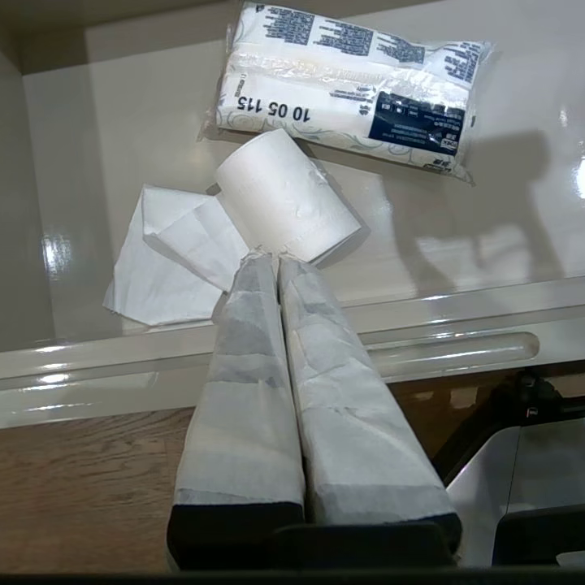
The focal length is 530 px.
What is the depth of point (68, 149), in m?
0.456
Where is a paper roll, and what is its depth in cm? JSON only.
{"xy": [292, 218], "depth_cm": 39.1}
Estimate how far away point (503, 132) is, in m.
0.428
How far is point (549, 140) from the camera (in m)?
0.424
